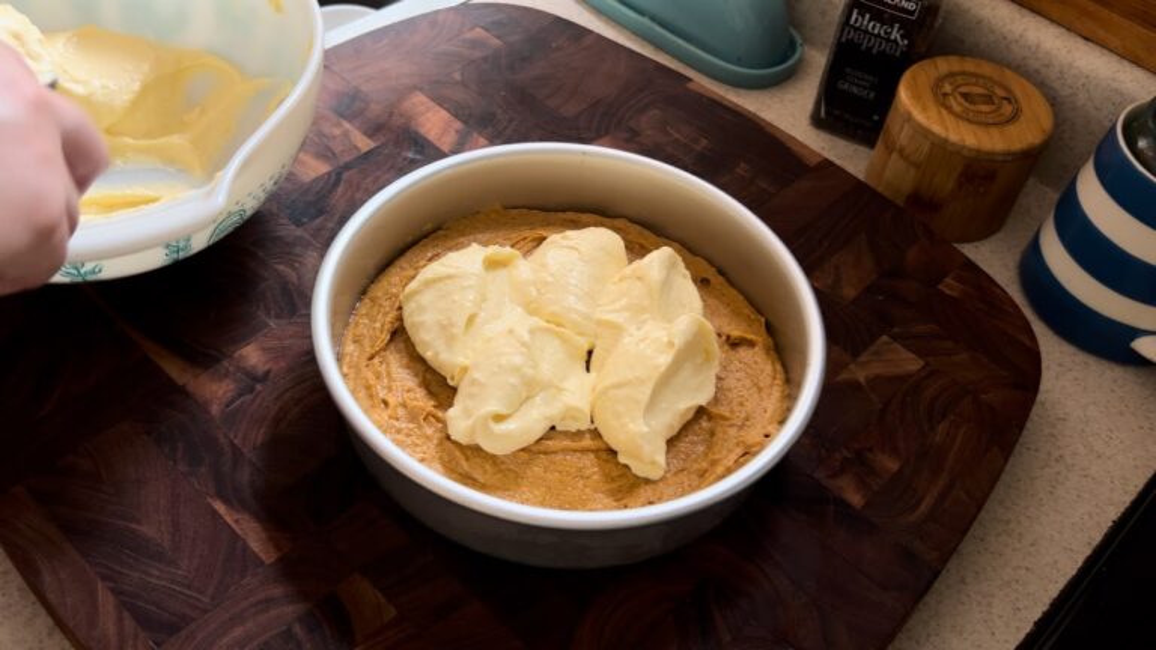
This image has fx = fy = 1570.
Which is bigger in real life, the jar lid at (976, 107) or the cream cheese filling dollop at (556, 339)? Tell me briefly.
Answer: the cream cheese filling dollop
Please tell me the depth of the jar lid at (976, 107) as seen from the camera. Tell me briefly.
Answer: Approximately 31.4 in.
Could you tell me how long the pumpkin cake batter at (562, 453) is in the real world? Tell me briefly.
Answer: close to 7.8 in
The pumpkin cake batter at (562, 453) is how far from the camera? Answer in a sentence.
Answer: The depth is 26.7 in.
